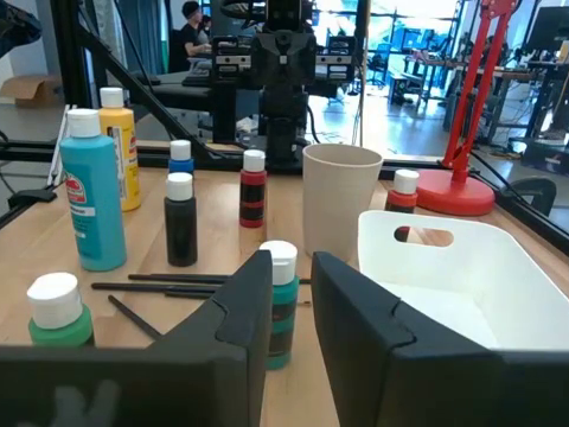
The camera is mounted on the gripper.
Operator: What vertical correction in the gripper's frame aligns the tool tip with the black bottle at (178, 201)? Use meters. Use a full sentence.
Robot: The up/down offset of the black bottle at (178, 201) from the tool axis, in the gripper frame, is 0.068 m down.
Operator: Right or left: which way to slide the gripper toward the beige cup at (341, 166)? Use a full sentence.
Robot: With respect to the fingers, the beige cup at (341, 166) is located on the right.
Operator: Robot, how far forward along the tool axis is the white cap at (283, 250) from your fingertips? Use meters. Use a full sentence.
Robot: In the gripper's forward direction, the gap from the tips to the white cap at (283, 250) measures 0.149 m.
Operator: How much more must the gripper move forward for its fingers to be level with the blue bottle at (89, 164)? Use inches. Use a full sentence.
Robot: The approach depth from the fingertips to the blue bottle at (89, 164) is about 9.8 in.
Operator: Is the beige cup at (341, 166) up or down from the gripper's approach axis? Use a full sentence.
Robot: In the gripper's own frame, the vertical direction toward the beige cup at (341, 166) is down.
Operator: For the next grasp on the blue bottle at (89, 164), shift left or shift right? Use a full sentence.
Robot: To grasp the blue bottle at (89, 164), the jaws have to slide left.
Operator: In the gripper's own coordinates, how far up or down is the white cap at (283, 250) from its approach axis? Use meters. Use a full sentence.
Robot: The up/down move of the end effector in its own frame that lines it up with the white cap at (283, 250) is 0.063 m down.
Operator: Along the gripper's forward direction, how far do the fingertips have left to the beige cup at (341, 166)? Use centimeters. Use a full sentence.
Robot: Along where the gripper points, the separation between its tips and the beige cup at (341, 166) is 29.8 cm.
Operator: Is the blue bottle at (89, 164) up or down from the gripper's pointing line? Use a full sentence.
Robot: For pointing at the blue bottle at (89, 164), the required vertical shift in the gripper's own frame is down.
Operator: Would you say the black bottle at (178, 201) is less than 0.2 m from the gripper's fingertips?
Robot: nope
